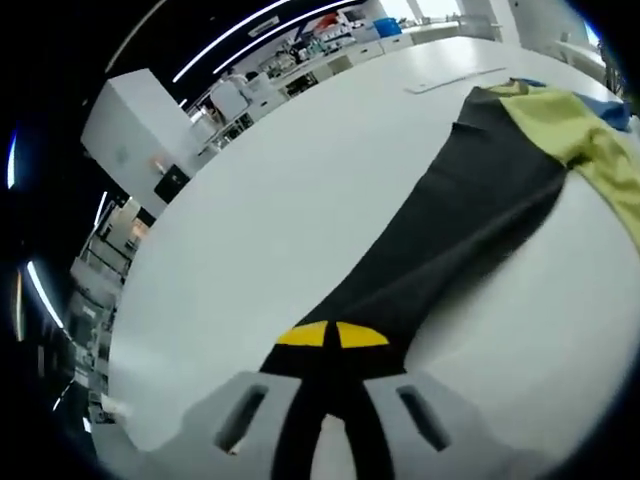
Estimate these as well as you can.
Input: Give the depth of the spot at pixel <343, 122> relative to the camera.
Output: It's 0.346 m away.
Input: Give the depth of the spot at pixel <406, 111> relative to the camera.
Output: It's 0.274 m away.
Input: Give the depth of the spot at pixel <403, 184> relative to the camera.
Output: It's 0.193 m away.
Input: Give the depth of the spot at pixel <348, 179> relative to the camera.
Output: It's 0.239 m away.
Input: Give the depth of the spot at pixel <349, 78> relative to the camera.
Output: It's 0.570 m away.
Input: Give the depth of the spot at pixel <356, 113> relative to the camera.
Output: It's 0.347 m away.
